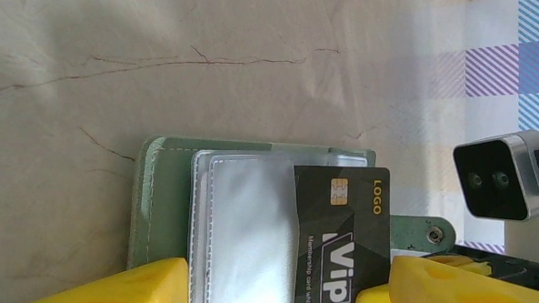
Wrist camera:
in this photo, which way does the dark VIP credit card at x=342, y=201 have to slide to end up at the card holder at x=245, y=221: right or left?
A. left B. right
A
Would the gripper's fingertips pass the card holder at x=245, y=221 on a forward move of 10 mm?
A. Yes B. No
B
